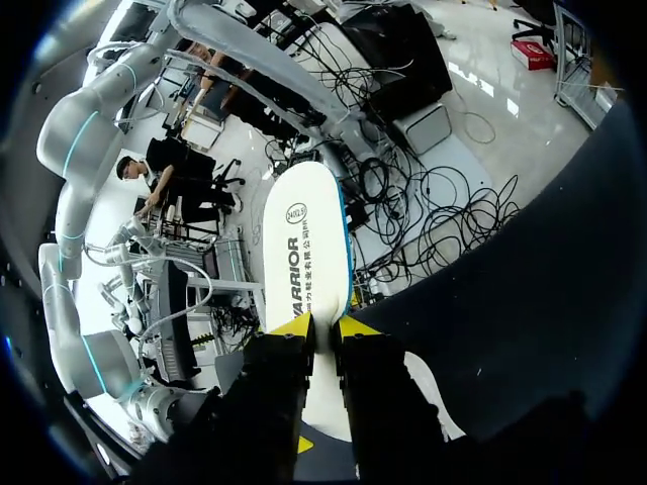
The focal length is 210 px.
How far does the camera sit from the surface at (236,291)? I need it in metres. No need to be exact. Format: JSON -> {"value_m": 1.6}
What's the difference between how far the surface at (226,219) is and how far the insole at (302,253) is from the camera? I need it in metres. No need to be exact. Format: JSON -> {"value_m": 2.0}
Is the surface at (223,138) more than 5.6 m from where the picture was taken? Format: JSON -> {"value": false}
